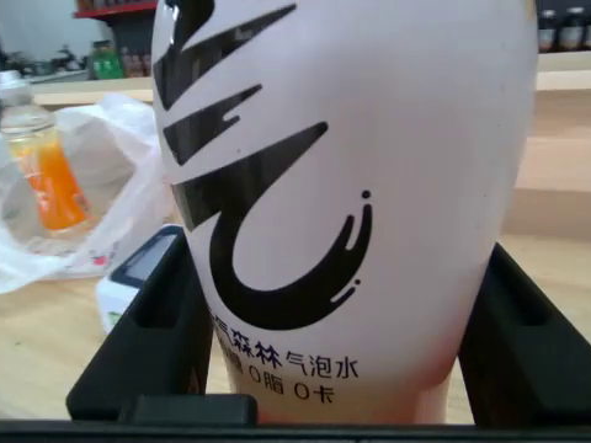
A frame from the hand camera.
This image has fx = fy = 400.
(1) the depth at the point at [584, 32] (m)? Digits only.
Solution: 1.486
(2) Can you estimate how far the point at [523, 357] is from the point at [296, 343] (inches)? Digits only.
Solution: 1.6
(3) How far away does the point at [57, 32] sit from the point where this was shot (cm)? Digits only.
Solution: 377.7
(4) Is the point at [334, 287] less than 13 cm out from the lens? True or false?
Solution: true
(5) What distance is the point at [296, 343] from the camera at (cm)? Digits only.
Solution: 7.5
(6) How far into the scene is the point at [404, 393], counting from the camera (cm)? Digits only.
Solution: 8.3
